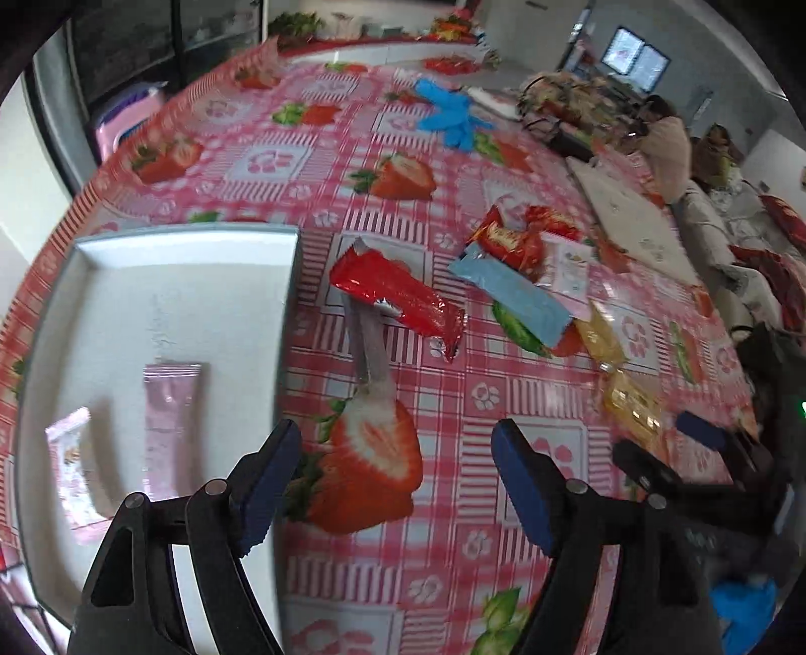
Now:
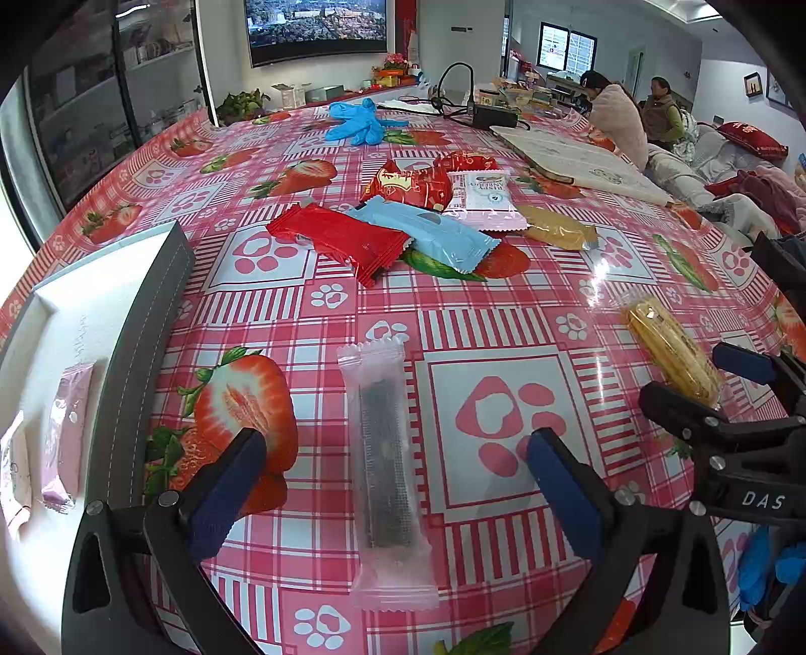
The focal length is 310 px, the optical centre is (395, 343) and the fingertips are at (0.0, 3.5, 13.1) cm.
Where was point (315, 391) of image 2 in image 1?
[436, 434]
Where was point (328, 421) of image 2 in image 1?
[444, 458]
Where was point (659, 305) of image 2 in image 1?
[653, 394]
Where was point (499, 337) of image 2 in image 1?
[552, 409]
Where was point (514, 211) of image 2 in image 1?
[586, 304]
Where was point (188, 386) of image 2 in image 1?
[322, 414]
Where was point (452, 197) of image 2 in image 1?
[545, 272]
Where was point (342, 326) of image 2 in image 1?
[455, 381]
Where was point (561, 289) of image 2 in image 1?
[595, 375]
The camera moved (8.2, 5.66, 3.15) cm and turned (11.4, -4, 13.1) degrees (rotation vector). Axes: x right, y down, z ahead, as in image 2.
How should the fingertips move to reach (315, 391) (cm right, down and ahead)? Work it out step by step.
In image 1: (436, 434)
Lens distortion: small
With the camera's turn undone = (436, 434) rotated by (-11.4, 4, -13.1) degrees = (491, 492)
Shift in x = 491 - 315 = 176 px
Pixels from centre = 491 - 395 = 96 px
Depth = (focal length * move right - pixels from centre * move ahead) / shift = (310 * 8.2 - 96 * 3.15) / 176 = (2542 - 302.4) / 176 = 2239.6 / 176 = 12.7 cm
Right of the camera = (x - centre x) * depth / focal length = (315 - 395) * 12.7 / 310 = -3.3 cm
Down from the camera = (y - centre y) * depth / focal length = (391 - 343) * 12.7 / 310 = 2.0 cm
Offset = (right, down, depth) - fingertips = (-3.3, 2.0, 12.7) - (0.0, 3.5, 13.1) = (-3.3, -1.5, -0.4) cm
Between the fingers? maybe
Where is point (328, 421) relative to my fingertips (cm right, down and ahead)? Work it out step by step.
In image 1: (444, 458)
Lens distortion: small
With the camera's turn undone = (444, 458) rotated by (-11.4, 4, -13.1) degrees = (508, 518)
Shift in x = 508 - 328 = 180 px
Pixels from centre = 508 - 395 = 113 px
Depth = (focal length * move right - pixels from centre * move ahead) / shift = (310 * 8.2 - 113 * 3.15) / 180 = (2542 - 355.95) / 180 = 2186.05 / 180 = 12.1 cm
Right of the camera: about -2.7 cm
Down from the camera: about 3.2 cm
Offset = (right, down, depth) - fingertips = (-2.7, 3.2, 12.1) - (0.0, 3.5, 13.1) = (-2.7, -0.3, -1.0) cm
Between the fingers? maybe
